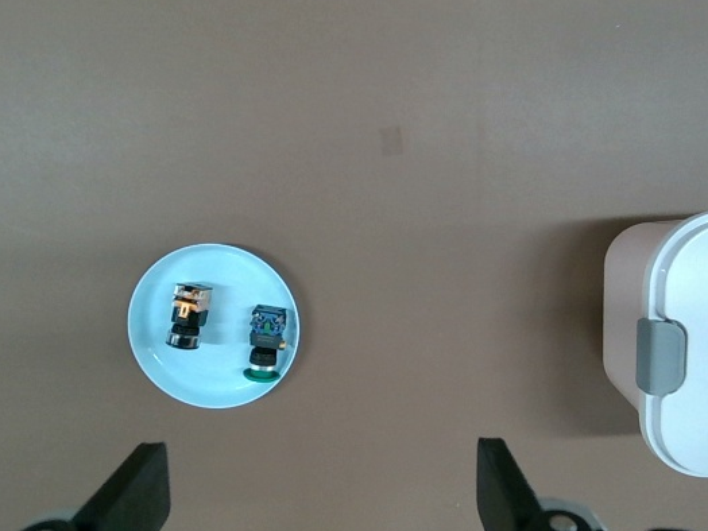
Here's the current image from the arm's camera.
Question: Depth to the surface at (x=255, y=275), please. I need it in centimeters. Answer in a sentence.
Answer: The surface at (x=255, y=275) sits 57.2 cm from the camera.

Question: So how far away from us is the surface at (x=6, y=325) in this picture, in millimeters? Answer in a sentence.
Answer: The depth of the surface at (x=6, y=325) is 582 mm.

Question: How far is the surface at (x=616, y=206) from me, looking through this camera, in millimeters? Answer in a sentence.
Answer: The depth of the surface at (x=616, y=206) is 564 mm.

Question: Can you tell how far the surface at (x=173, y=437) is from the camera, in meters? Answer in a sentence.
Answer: Measured from the camera, the surface at (x=173, y=437) is 0.609 m away.

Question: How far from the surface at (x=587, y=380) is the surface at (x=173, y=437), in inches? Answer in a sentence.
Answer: The direct distance between the surface at (x=173, y=437) and the surface at (x=587, y=380) works out to 19.0 in.

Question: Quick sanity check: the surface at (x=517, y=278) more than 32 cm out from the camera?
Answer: yes

